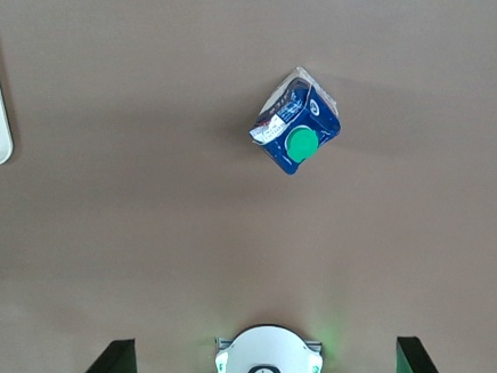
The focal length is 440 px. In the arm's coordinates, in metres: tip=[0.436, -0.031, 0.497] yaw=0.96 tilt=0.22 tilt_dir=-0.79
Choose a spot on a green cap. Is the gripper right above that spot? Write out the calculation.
Green cap: pixel (301, 143)
Going straight down, the gripper lands at: (293, 146)
Gap right in the image ≈ 0.008 m
Gap up in the image ≈ 0.002 m
Image right, in the arm's axes = (cos(yaw), sin(yaw)) = (cos(0.96), sin(0.96)) = (0.574, 0.819)
Image up, in the arm's axes = (-sin(yaw), cos(yaw)) = (-0.819, 0.574)
Move = gap right × image right + gap up × image up = 0.008 × (0.574, 0.819) + 0.002 × (-0.819, 0.574) = (0.003, 0.008) m
Target = tip + move = (0.436, -0.031) + (0.003, 0.008) = (0.439, -0.023) m
Distance to move = √(0.003² + 0.008²) = 0.009 m
Lined up (within 0.02 m)? 0.009 < 0.02, so yes
